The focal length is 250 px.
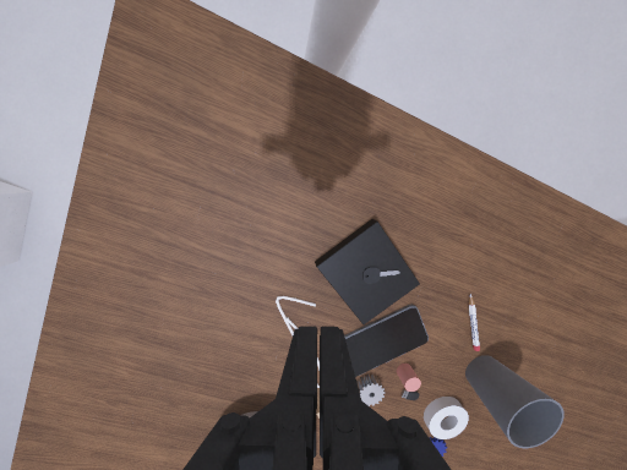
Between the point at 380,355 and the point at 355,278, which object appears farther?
the point at 380,355

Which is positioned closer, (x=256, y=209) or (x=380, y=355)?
(x=256, y=209)

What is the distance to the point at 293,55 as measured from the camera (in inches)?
11.59

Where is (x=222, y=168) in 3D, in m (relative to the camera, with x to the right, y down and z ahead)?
(-0.113, -0.083, 0.314)

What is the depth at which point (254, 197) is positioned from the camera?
1.073 ft

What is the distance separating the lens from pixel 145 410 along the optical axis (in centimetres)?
38.2

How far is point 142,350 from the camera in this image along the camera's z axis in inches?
14.13

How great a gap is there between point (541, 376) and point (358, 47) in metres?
1.299

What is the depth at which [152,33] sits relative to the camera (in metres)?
0.274

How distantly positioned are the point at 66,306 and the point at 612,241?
812 millimetres

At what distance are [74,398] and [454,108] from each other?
1.602 m

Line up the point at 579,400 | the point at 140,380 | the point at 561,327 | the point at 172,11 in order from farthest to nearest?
the point at 579,400, the point at 561,327, the point at 140,380, the point at 172,11

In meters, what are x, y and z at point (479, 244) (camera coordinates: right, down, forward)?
(0.249, 0.014, 0.381)

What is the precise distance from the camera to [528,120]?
1.297 meters

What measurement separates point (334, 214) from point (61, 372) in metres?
0.438

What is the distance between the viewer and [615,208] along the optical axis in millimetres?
1481

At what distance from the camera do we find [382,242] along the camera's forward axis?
1.110 ft
